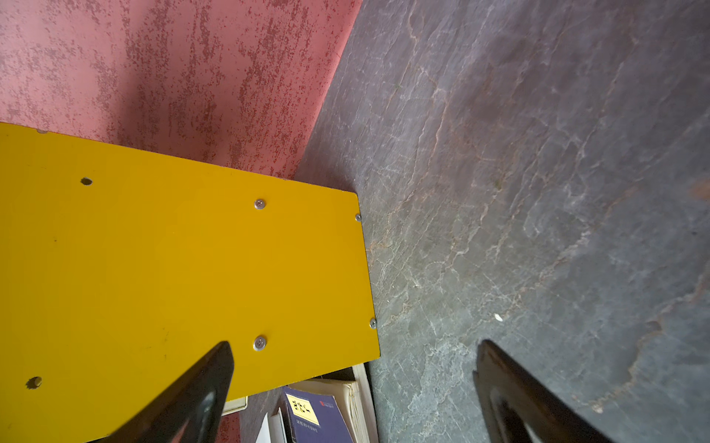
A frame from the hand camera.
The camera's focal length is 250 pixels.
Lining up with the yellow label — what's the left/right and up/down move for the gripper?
Jog 66 millimeters to the left and 295 millimeters down.
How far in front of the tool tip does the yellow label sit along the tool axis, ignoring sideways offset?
About 137 millimeters, forward only.
